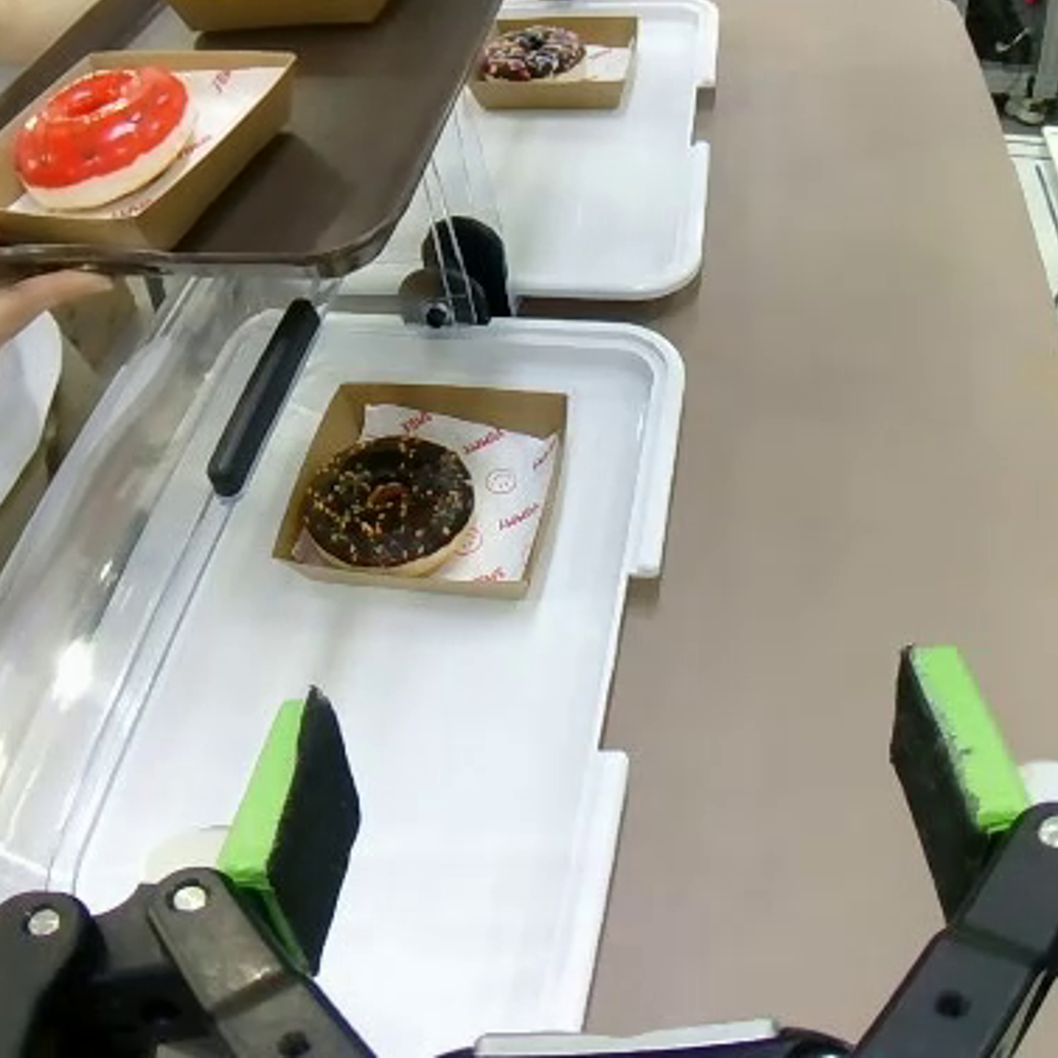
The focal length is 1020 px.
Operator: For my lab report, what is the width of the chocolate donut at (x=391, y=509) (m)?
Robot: about 0.092m
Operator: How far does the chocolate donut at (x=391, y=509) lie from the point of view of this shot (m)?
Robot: about 0.545m
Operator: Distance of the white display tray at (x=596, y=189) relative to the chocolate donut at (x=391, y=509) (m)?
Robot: about 0.328m
